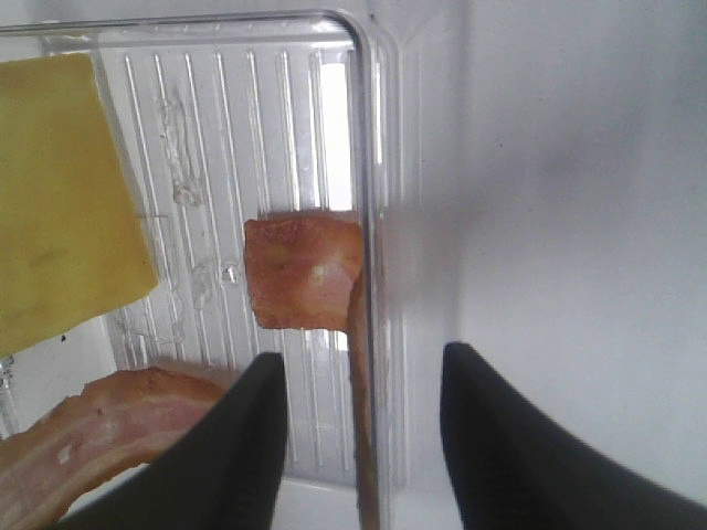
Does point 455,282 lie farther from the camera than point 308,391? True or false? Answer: False
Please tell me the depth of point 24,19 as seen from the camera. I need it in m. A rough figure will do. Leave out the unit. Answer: 0.19
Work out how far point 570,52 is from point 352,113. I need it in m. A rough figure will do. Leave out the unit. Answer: 0.06
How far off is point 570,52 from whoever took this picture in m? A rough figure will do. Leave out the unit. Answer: 0.15
